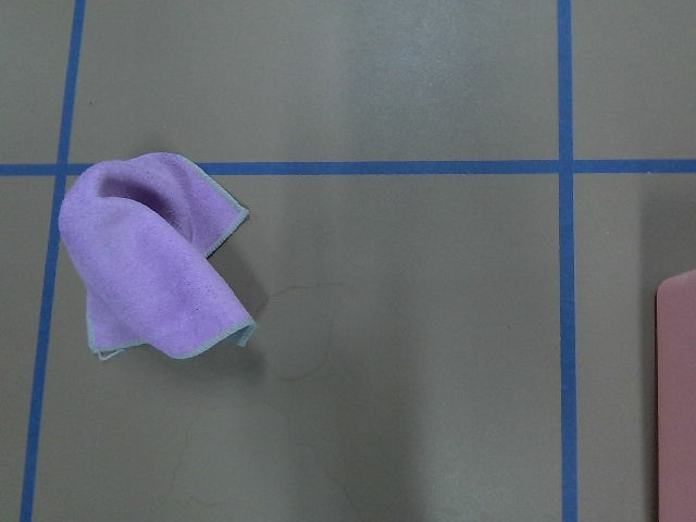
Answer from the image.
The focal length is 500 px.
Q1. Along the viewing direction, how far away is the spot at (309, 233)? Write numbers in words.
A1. Thirty-eight centimetres.

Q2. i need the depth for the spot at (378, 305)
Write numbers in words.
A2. Thirty-seven centimetres.

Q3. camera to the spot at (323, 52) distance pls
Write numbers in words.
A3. Forty centimetres.

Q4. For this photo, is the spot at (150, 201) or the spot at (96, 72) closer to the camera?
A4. The spot at (150, 201).

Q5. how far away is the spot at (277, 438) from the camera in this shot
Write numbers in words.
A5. Thirty-seven centimetres.

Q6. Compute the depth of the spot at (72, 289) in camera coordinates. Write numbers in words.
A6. Forty centimetres.

